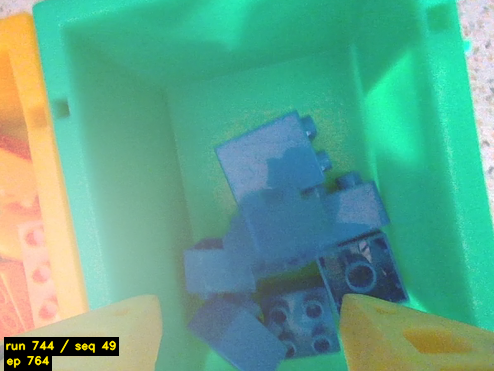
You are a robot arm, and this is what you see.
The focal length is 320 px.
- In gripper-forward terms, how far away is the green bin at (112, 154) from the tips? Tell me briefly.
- Around 3.8 cm to go.
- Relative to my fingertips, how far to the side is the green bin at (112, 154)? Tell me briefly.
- 4.8 cm left, roughly.
